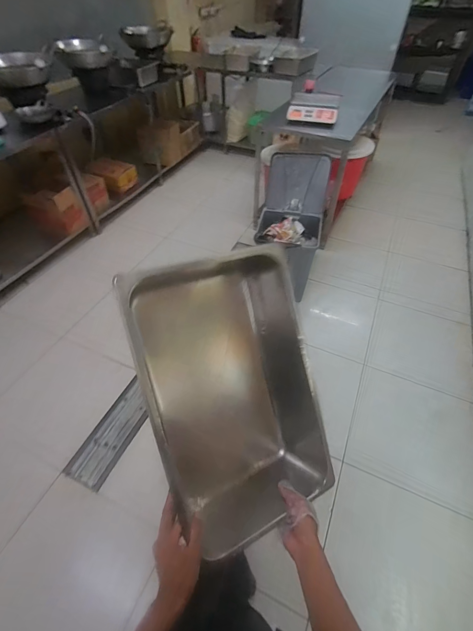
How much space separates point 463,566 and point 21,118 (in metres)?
3.420

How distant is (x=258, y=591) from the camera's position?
113.5 centimetres

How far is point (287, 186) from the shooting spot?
82.45 inches

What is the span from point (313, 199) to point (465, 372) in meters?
1.406

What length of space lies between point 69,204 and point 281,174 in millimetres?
1674

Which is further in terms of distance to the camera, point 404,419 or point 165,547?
point 404,419

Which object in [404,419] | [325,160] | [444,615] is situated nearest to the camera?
[444,615]

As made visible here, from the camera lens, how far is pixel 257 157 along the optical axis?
2425 mm

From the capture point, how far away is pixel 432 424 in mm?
1657

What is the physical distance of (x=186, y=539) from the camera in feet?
1.678

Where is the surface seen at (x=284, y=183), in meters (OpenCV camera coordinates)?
(0.325, -0.903, 2.092)

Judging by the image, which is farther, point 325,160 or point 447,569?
point 325,160

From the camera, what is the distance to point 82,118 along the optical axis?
7.552ft

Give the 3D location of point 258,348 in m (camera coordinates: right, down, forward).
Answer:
(0.055, 0.082, 0.769)

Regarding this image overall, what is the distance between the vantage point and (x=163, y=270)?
1.653 feet

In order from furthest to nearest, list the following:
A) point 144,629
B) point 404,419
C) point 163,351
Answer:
point 404,419 > point 163,351 > point 144,629

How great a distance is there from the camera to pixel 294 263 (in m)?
1.924

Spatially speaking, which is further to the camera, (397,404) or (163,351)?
(397,404)

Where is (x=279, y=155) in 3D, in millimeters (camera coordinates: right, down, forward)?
(290, -1072, 2052)

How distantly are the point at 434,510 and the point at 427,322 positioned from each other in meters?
1.130

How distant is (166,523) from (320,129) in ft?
8.333

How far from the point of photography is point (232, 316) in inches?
28.54

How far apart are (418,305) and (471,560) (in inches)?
57.29
